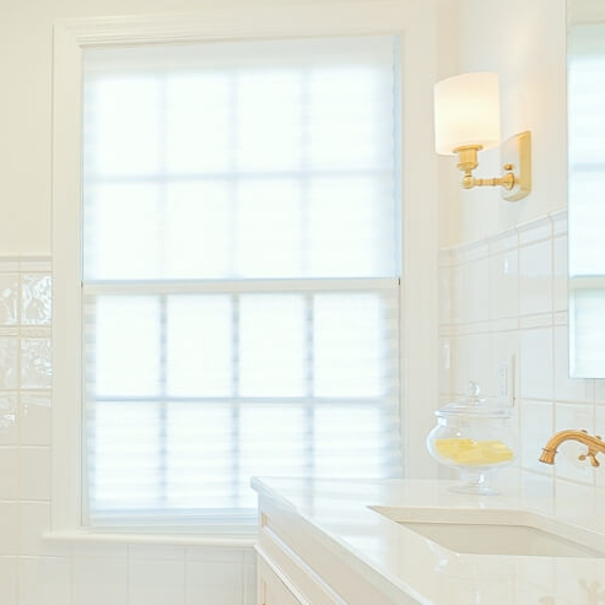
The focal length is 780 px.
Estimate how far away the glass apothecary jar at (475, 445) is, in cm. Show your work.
Opposite edges: (472, 383), (472, 492)
Real size ~ 24.8 cm
Apparent size = 492 - 383 = 109 px
Depth = focal length * real size / apparent size = 780 * 24.8 / 109 = 177.5 cm
